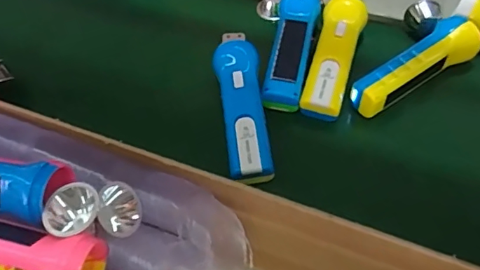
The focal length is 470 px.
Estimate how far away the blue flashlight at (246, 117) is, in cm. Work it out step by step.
Opposite edges: (231, 33), (252, 183)
True span ~ 15.9 cm
Apparent span = sqrt((252 - 231)**2 + (183 - 33)**2) = 151 px
Depth = focal length * true span / apparent span = 470 * 15.9 / 151 = 49.5 cm
